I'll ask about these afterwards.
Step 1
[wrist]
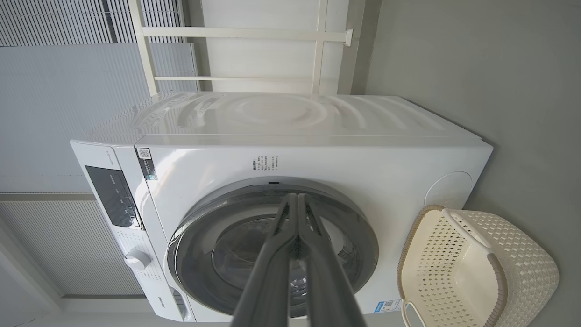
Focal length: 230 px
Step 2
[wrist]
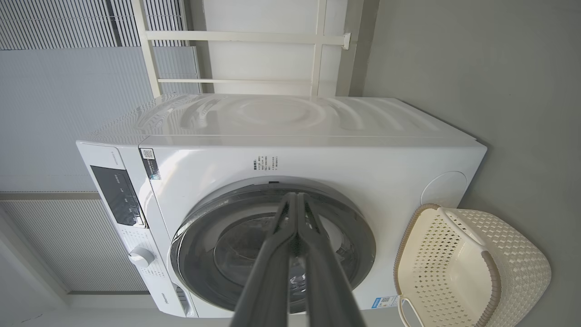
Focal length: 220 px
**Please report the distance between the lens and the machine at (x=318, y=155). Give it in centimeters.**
41.5 centimeters

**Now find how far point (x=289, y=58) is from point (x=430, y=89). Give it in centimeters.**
71.2 centimeters

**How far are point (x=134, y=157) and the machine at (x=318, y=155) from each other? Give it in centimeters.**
32.9 centimeters

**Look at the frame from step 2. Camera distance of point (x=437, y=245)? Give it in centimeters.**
52.2 centimeters

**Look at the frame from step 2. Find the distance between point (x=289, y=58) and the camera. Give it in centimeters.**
111.1 centimeters

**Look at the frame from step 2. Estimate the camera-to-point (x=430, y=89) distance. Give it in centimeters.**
61.2 centimeters

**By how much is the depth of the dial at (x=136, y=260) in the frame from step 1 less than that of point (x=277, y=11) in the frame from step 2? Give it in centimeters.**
51.5 centimeters

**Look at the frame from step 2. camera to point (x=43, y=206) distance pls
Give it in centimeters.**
144.6 centimeters

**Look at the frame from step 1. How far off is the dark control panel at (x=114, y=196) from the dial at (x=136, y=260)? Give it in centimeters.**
16.6 centimeters

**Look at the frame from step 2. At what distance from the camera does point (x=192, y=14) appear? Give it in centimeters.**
100.3 centimeters

